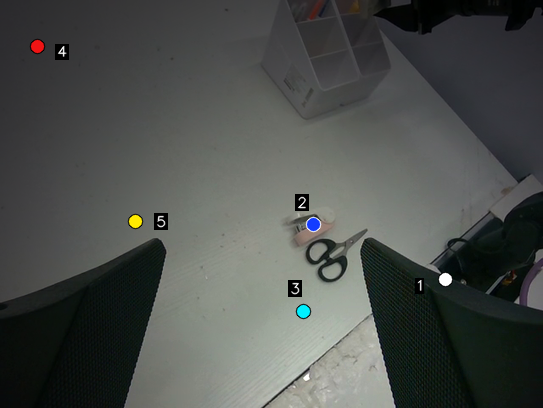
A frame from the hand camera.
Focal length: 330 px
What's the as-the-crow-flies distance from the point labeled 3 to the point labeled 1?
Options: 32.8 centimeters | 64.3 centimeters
32.8 centimeters
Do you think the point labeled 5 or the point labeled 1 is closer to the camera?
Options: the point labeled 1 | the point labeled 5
the point labeled 1
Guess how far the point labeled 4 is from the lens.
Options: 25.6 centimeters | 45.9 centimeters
45.9 centimeters
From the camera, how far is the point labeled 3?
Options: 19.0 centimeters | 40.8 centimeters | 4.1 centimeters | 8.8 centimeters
40.8 centimeters
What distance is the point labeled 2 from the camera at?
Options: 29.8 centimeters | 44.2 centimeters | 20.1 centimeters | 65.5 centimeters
44.2 centimeters
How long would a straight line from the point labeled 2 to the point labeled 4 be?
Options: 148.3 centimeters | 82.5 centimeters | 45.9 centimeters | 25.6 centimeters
45.9 centimeters
